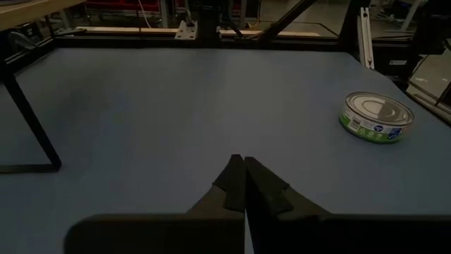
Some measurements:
Q: whats the distance to the green-labelled tin located at (376, 118) from the gripper fingers
Answer in a sentence.
A: That's about 25.8cm.
